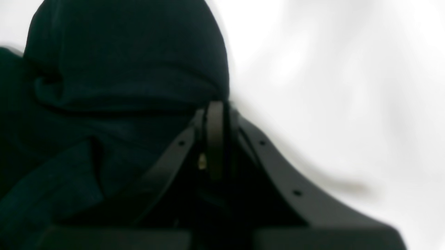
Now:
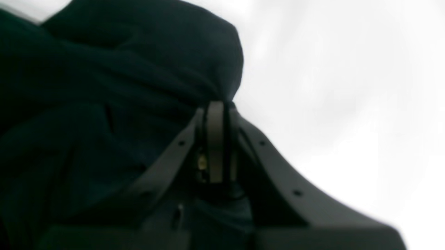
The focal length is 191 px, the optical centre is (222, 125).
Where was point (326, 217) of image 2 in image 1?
on the gripper
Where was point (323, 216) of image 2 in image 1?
on the gripper
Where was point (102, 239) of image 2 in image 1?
on the gripper
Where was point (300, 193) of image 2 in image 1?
on the gripper
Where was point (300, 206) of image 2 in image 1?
on the gripper
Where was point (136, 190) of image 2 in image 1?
on the gripper
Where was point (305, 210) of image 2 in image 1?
on the gripper
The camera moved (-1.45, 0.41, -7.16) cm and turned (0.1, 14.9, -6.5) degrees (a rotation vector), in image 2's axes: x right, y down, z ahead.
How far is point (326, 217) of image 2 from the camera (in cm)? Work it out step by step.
In image 1: it moves with the camera, so can't triangulate
Depth by eye ≈ 4.8 cm
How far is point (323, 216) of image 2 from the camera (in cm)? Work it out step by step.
In image 1: it moves with the camera, so can't triangulate
Depth by eye ≈ 4.9 cm
